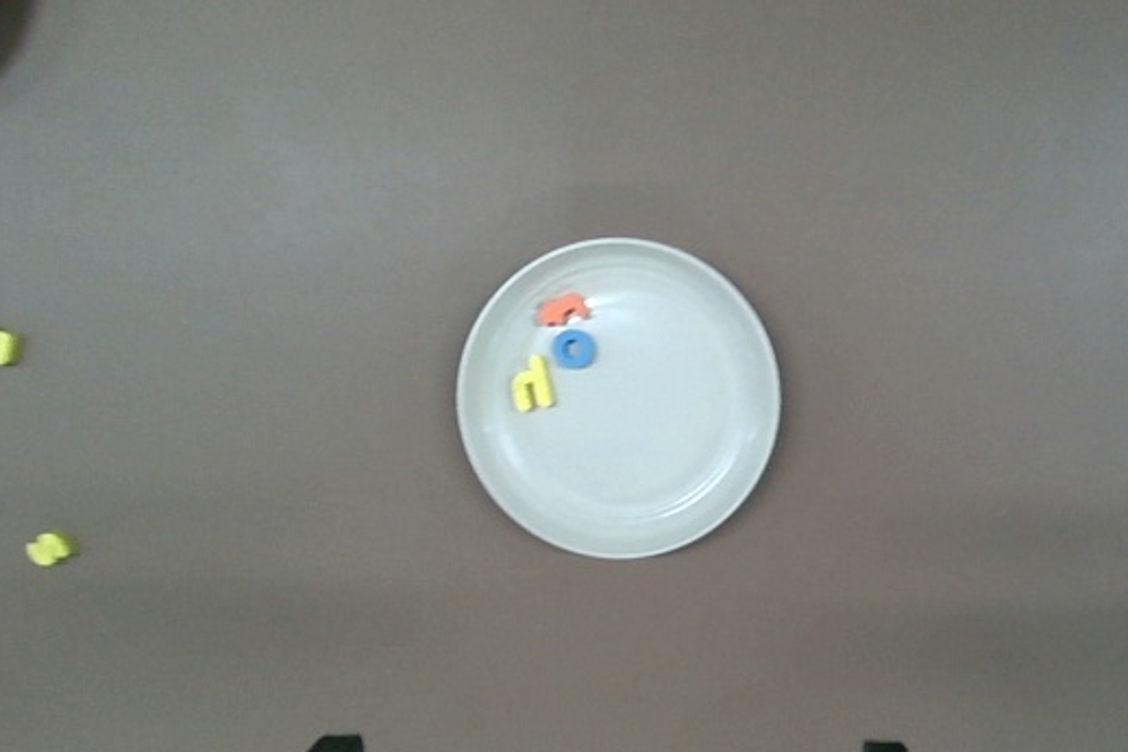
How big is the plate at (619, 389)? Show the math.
Actual span: about 20.0 cm
Opposite edges: (458, 397), (780, 397)
Span in the image = 780 - 458 = 322 px
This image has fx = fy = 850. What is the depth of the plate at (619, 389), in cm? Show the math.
Depth = focal length * actual span / span in the image = 850 * 20.0 / 322 = 52.8 cm
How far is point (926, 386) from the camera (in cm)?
53.6
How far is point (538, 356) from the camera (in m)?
0.53
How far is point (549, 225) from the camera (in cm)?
53.1
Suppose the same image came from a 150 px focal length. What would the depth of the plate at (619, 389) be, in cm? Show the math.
Depth = focal length * actual span / span in the image = 150 * 20.0 / 322 = 9.3 cm
